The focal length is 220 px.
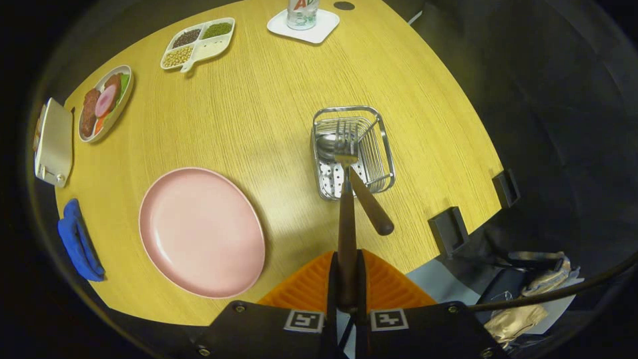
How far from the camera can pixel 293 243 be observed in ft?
0.914

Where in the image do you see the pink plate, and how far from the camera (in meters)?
[202, 232], 0.260 meters

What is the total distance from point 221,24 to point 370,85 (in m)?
0.398

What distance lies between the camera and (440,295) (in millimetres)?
1134

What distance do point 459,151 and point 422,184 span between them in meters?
0.120

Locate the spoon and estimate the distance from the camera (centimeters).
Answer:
[364,194], 17.0 centimeters

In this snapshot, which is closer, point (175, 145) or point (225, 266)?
point (225, 266)

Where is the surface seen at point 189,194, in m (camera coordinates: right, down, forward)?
(-0.185, 0.028, 0.264)

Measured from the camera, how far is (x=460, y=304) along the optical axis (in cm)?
5.9

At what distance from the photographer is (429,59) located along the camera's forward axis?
38.5 centimetres

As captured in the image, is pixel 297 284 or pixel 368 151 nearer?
pixel 297 284

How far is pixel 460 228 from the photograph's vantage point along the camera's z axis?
0.281m

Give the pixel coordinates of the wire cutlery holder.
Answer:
(378, 155)

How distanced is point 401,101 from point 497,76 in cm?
49.5

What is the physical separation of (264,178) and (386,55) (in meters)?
0.377

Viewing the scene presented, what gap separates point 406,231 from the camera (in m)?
0.298

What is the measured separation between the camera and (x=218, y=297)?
225 mm

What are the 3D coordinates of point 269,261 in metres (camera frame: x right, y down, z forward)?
(-0.071, 0.128, 0.269)

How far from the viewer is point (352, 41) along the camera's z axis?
368 millimetres

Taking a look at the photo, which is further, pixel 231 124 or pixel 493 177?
pixel 493 177
